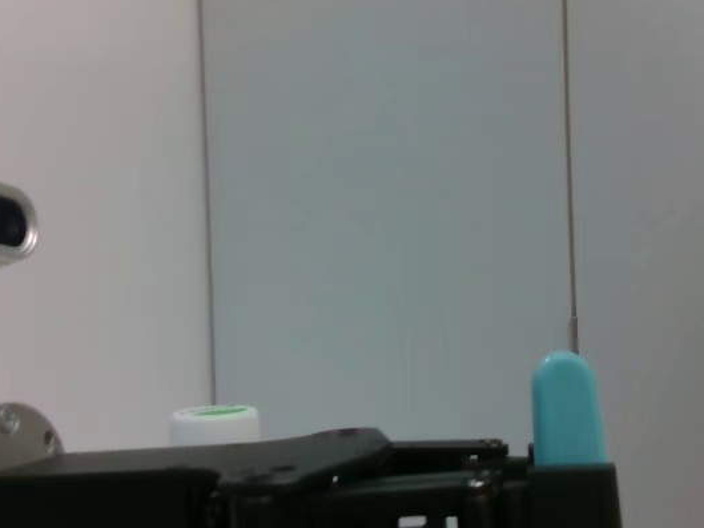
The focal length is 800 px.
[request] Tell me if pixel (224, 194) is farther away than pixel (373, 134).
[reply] Yep
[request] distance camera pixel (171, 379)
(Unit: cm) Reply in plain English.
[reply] Pixel (171, 379) appears at a camera distance of 78.2cm.
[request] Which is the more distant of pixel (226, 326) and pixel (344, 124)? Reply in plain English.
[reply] Between pixel (226, 326) and pixel (344, 124), the object deeper in the scene is pixel (226, 326).
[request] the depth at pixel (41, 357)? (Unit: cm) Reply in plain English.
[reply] The distance from the camera to pixel (41, 357) comes out to 71.9cm.
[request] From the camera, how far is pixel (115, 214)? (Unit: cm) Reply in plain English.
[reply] The photo places pixel (115, 214) at a depth of 75.6cm.
